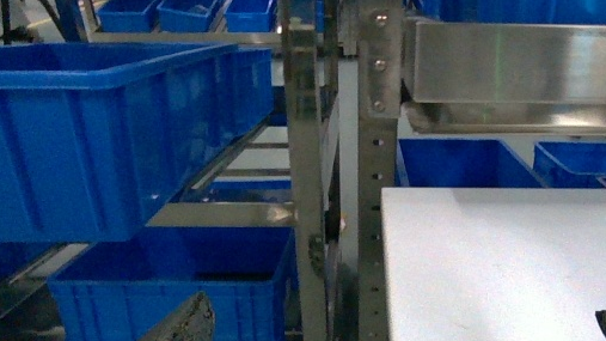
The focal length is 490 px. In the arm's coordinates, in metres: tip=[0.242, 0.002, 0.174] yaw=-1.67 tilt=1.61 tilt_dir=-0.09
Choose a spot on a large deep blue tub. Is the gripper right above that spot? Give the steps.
Large deep blue tub: pixel (111, 134)
Spot straight below the gripper: below the picture
Offset right in the picture ≈ -0.258 m
Offset up in the picture ≈ 0.355 m
Picture right, in the arm's axes = (cos(yaw), sin(yaw)) = (cos(-1.67), sin(-1.67)) = (-0.099, -0.995)
Picture up, in the arm's axes = (-sin(yaw), cos(yaw)) = (0.995, -0.099)
Move = offset right × picture right + offset up × picture up = -0.258 × (-0.099, -0.995) + 0.355 × (0.995, -0.099) = (0.379, 0.222) m
Target = tip + move = (0.242, 0.002) + (0.379, 0.222) = (0.621, 0.224) m
Distance to move = √(0.379² + 0.222²) = 0.439 m
Lined up (within 0.02 m)? 0.439 ≥ 0.02, so no
